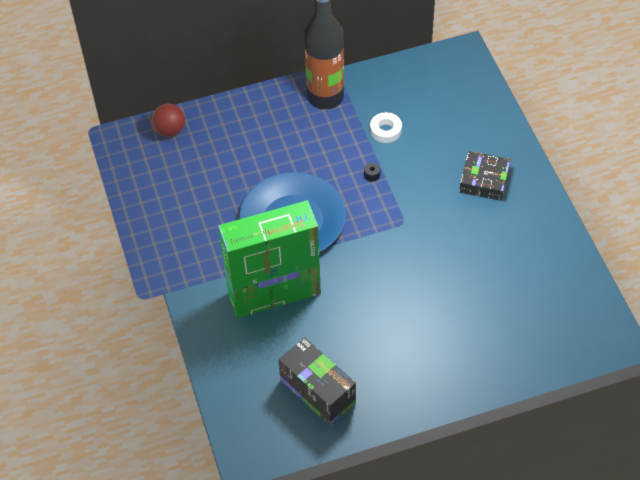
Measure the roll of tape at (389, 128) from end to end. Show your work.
Actual span ≈ 6.0 cm
Opposite edges: (371, 128), (401, 128)
Span in pixels = 401 - 371 = 30 px
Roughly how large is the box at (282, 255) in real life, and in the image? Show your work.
Actual span ≈ 16.8 cm
Opposite edges: (225, 272), (318, 246)
Span in pixels = √((318 - 225)² + (272 - 246)²) = 97 px
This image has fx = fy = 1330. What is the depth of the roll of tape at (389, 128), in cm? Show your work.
Depth = focal length · actual span / span in pixels = 1330 · 6.0 / 30 = 266.0 cm
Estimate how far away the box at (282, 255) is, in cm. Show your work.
Depth = focal length · actual span / span in pixels = 1330 · 16.8 / 97 = 230.4 cm
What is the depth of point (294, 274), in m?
2.37
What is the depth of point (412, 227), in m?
2.54
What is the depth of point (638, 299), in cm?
333.0
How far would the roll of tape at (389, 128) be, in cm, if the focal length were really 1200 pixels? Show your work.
Depth = focal length · actual span / span in pixels = 1200 · 6.0 / 30 = 240.0 cm
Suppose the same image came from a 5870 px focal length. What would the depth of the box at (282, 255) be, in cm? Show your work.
Depth = focal length · actual span / span in pixels = 5870 · 16.8 / 97 = 1016.7 cm
